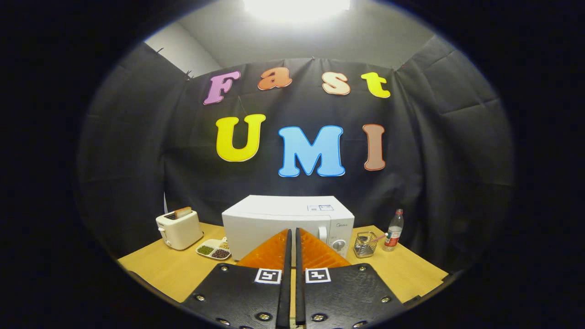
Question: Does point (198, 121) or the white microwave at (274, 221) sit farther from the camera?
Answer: point (198, 121)

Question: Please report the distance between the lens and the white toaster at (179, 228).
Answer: 41.3 cm

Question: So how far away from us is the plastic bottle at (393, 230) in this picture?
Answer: 42.6 cm

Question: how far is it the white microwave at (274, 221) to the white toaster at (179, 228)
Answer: 42.4 cm

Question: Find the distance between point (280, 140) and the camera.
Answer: 76.7 cm

